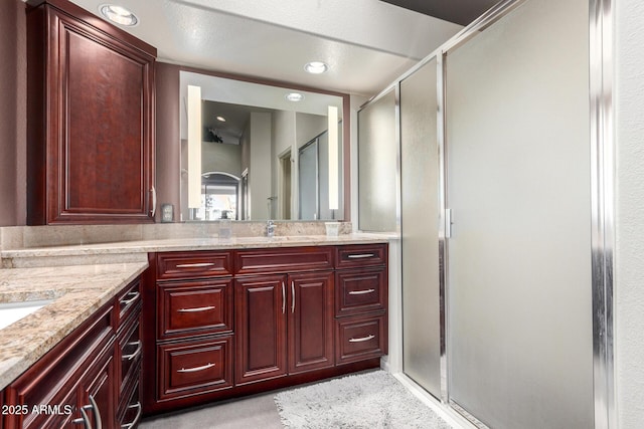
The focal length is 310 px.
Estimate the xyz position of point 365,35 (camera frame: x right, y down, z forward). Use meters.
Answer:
(0.29, -1.18, 2.01)

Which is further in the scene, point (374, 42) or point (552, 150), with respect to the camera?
point (374, 42)

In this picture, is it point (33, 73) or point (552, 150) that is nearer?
point (552, 150)

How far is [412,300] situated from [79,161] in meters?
2.16

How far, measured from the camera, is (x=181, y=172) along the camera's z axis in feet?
7.48

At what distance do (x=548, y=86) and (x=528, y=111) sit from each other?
109mm

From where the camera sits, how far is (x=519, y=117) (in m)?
1.34

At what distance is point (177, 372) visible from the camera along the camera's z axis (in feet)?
5.61

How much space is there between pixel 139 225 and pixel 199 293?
0.84 meters

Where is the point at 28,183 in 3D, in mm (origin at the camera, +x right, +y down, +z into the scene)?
(-1501, -160, 1568)

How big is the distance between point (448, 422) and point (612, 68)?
174cm

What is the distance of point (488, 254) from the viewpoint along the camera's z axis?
1503 millimetres

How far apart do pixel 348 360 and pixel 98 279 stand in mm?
1601

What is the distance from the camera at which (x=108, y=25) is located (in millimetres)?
1744

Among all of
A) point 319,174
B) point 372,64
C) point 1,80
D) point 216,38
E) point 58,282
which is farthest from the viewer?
point 319,174

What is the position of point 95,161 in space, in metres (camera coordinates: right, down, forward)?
(-1.28, -0.30, 1.72)

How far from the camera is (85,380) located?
0.87 metres

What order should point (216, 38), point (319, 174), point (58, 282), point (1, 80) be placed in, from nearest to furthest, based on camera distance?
1. point (58, 282)
2. point (1, 80)
3. point (216, 38)
4. point (319, 174)

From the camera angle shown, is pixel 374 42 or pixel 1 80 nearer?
pixel 1 80

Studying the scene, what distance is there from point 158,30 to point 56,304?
5.60 ft

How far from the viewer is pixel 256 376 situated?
1868 millimetres

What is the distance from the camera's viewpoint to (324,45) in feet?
6.57

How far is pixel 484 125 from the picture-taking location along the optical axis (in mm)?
1521
